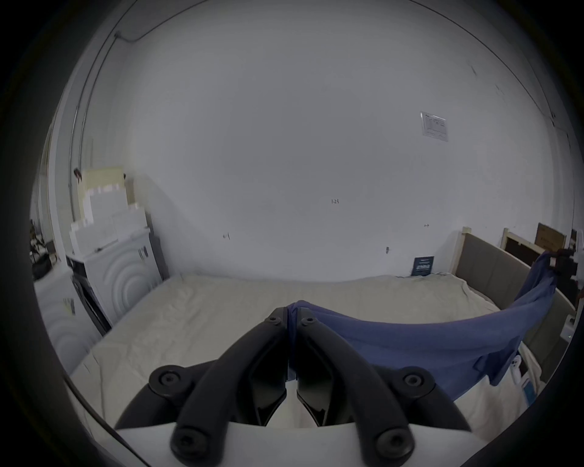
<question>Give me the range from the camera to pixel x=217, y=91. Use cm.</question>
<answer>73.7</answer>
<question>Give me the range from the camera to pixel x=393, y=164. Use cm.</question>
<answer>78.7</answer>
<question>Give me the range from the camera to pixel x=206, y=244. Use cm.</question>
<answer>104.2</answer>
<question>Give me the range from the camera to pixel x=378, y=127. Use cm.</question>
<answer>73.7</answer>
<question>Give me the range from the camera to pixel x=302, y=230. Use cm.</question>
<answer>94.9</answer>
